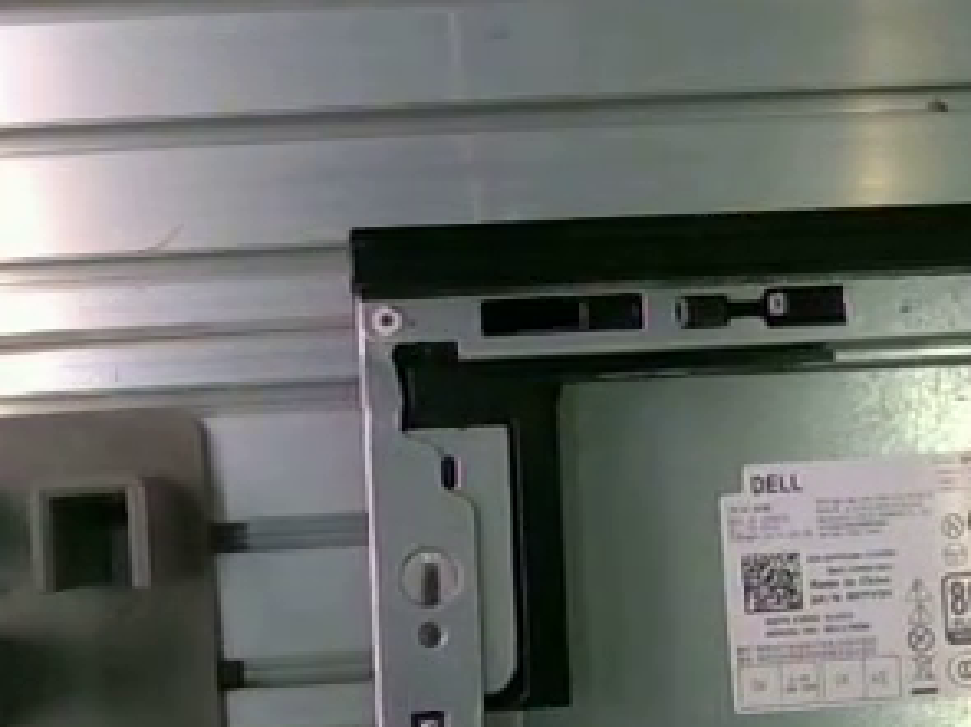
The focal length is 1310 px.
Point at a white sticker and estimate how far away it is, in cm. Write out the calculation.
Location: (966, 574)
Endpoints: (938, 456), (954, 696)
Apparent size = √((954 − 938)² + (696 − 456)²) = 241 px
Physical size ≈ 4.1 cm
Distance = focal length × physical size / apparent size = 1310 × 4.1 / 241 = 22.3 cm
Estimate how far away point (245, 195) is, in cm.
38.2
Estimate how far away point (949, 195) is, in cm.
38.8
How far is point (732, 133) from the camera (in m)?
0.387
